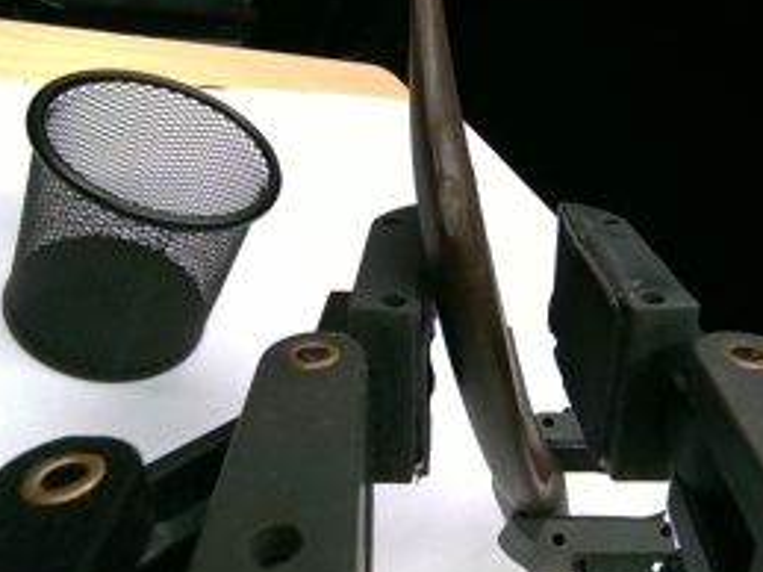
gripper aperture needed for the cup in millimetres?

That'd be about 75 mm.

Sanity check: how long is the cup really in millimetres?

127 mm.

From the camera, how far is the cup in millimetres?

It's roughly 287 mm from the lens.

